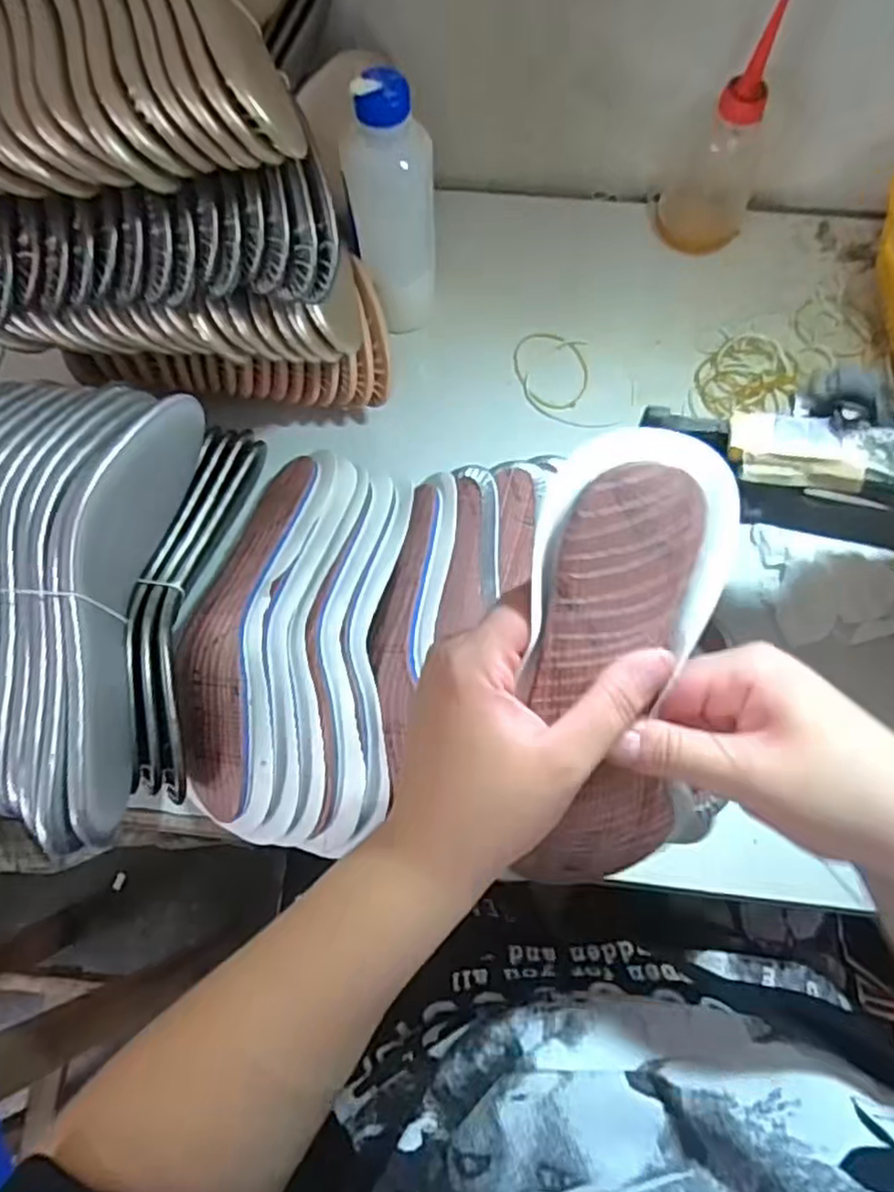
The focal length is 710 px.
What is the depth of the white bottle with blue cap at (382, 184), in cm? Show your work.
Opposite edges: (381, 66), (393, 333)
True size: about 17.5 cm
Apparent size = sqrt((393 - 381)^2 + (333 - 66)^2) = 267 px
Distance = focal length * true size / apparent size = 710 * 17.5 / 267 = 46.5 cm
